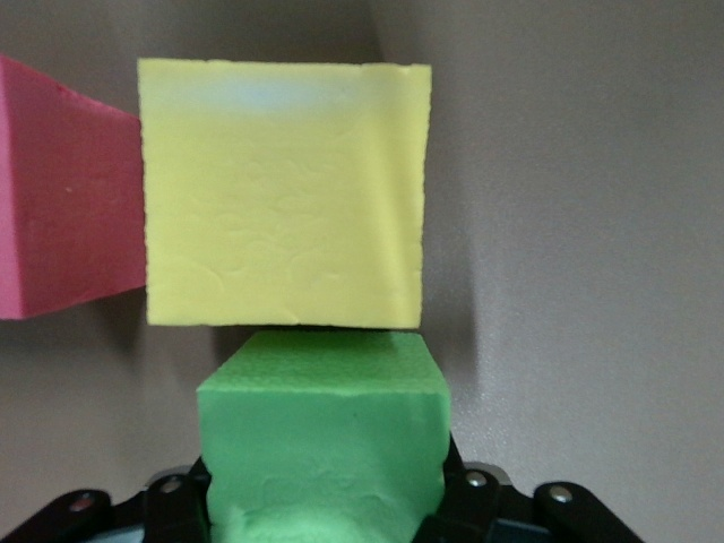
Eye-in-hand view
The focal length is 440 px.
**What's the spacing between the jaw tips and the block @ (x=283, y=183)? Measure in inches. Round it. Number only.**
4

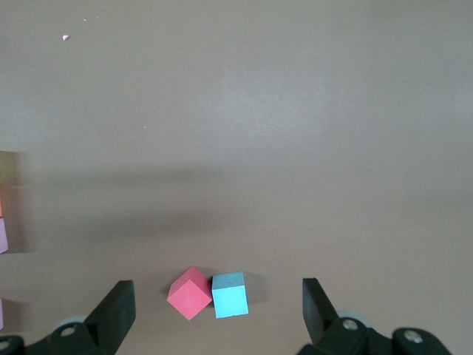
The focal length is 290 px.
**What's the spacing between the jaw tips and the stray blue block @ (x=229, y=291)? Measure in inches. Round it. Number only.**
16

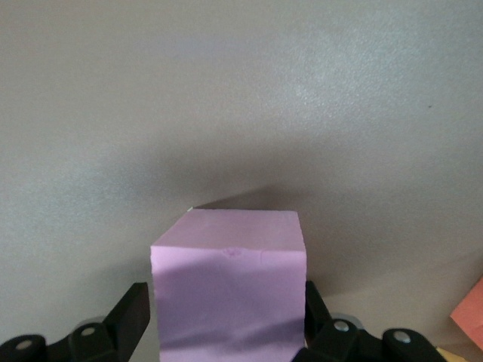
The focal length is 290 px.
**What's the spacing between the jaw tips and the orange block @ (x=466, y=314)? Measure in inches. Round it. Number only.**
5

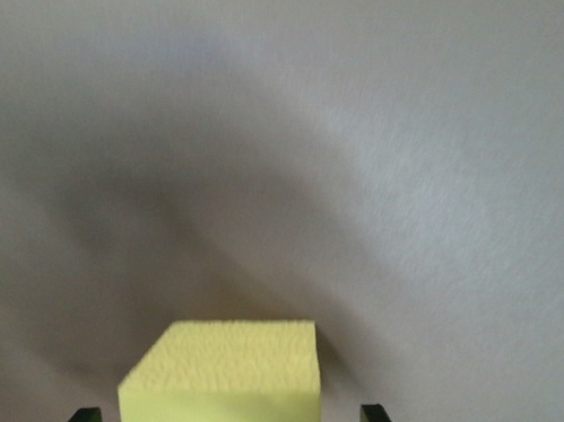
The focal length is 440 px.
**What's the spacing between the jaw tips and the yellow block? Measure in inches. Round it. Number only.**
2

